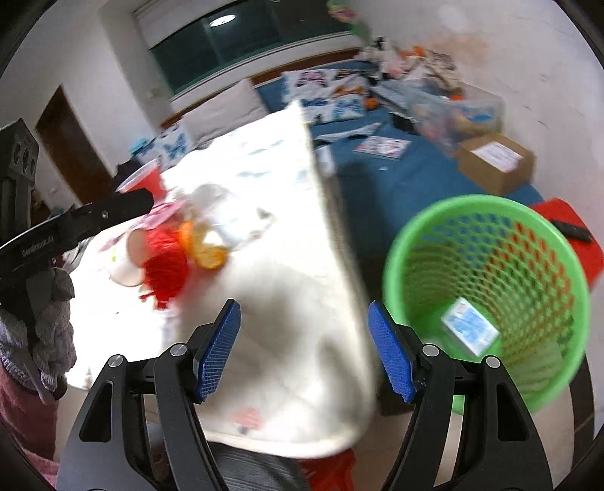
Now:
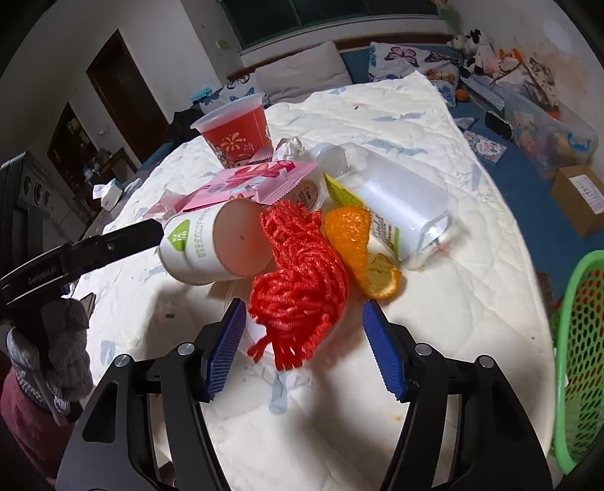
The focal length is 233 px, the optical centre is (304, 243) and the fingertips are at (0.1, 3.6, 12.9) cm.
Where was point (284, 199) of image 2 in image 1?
[162, 224]
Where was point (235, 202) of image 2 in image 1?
[136, 230]
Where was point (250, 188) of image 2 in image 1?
[145, 222]
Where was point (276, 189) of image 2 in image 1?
[158, 219]
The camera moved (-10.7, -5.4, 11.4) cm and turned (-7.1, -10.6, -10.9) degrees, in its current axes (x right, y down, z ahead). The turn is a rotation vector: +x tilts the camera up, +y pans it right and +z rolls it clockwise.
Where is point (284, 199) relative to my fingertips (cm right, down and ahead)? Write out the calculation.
Match in image 1: (162, 224)
Lens distortion: too large to triangulate
Estimated depth ≈ 16.3 cm
Right of the camera = (x − centre x) × depth ÷ focal length = (284 − 304) × 16.3 ÷ 233 = -1.4 cm
Down from the camera = (y − centre y) × depth ÷ focal length = (199 − 243) × 16.3 ÷ 233 = -3.1 cm
Offset = (right, down, depth) − fingertips = (-1.4, -3.1, 16.3) − (0.1, 3.6, 12.9) = (-1.5, -6.7, 3.4) cm
Would closing now pinch that exact spot? no
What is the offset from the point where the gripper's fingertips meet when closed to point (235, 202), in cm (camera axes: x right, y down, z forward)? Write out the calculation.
Match in image 1: (136, 230)
Lens distortion: too large to triangulate
Estimated depth ≈ 14.5 cm
Right of the camera ≈ -4.5 cm
Down from the camera ≈ -2.7 cm
Offset = (right, down, depth) − fingertips = (-4.5, -2.7, 14.5) − (0.1, 3.6, 12.9) = (-4.6, -6.3, 1.6) cm
Would closing now pinch that exact spot? no
